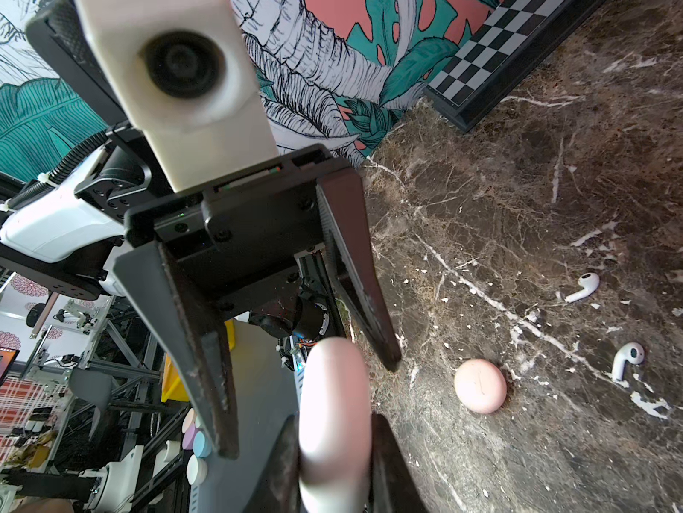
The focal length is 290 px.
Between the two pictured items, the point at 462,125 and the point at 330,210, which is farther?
the point at 462,125

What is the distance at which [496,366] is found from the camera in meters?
0.308

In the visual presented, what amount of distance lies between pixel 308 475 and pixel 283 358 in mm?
498

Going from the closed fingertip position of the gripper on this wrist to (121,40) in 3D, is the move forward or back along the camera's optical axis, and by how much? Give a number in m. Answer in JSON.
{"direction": "back", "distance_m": 0.024}

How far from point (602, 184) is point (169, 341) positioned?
1.333 feet

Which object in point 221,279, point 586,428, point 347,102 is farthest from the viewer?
point 347,102

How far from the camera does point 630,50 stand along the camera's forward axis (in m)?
0.349

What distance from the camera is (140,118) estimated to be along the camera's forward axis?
3.25 inches

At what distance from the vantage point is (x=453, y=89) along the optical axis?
47.8cm

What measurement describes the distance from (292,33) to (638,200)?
543mm

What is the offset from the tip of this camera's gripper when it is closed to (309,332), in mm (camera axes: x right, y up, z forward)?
(-51, -68, 389)

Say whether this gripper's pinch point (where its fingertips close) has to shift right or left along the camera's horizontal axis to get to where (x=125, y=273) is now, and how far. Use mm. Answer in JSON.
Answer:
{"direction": "left", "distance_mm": 79}

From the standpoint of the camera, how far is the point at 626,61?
1.141ft

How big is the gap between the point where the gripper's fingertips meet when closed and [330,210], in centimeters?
8.0

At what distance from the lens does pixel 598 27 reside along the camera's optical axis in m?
0.389

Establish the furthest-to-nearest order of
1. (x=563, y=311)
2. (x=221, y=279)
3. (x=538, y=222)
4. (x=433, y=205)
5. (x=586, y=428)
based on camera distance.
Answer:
(x=433, y=205) → (x=538, y=222) → (x=563, y=311) → (x=586, y=428) → (x=221, y=279)

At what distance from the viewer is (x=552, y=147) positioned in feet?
1.194

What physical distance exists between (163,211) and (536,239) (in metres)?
0.363

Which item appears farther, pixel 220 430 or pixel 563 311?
pixel 563 311

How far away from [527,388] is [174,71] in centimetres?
34.8

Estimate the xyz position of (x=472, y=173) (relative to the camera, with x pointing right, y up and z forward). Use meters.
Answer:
(0.191, 0.112, 0.431)

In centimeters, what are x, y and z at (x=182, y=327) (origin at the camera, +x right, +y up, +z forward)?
(-5.8, -2.4, 10.1)

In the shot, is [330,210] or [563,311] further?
[563,311]

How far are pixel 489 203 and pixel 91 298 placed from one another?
542 mm

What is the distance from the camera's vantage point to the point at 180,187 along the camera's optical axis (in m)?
0.129

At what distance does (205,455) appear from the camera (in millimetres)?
589

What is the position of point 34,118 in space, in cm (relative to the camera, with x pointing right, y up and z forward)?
(-53.8, 22.6, 49.0)
